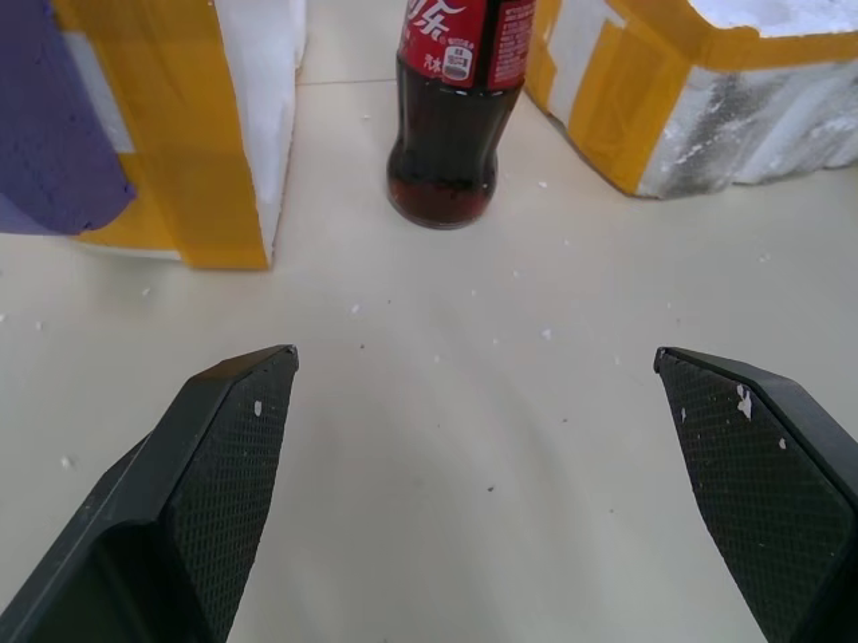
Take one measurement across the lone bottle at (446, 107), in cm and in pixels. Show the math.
Real span ≈ 4.8 cm
Opposite edges: (399, 100), (508, 118)
Span in pixels = √((508 - 399)² + (118 - 100)²) = 110 px
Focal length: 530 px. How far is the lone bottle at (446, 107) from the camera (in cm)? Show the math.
Depth = focal length · real span / span in pixels = 530 · 4.8 / 110 = 23.1 cm
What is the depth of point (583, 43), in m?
0.291
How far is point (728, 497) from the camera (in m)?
0.079
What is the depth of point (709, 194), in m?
0.320
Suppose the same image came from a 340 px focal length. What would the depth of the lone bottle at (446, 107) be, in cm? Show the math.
Depth = focal length · real span / span in pixels = 340 · 4.8 / 110 = 14.8 cm
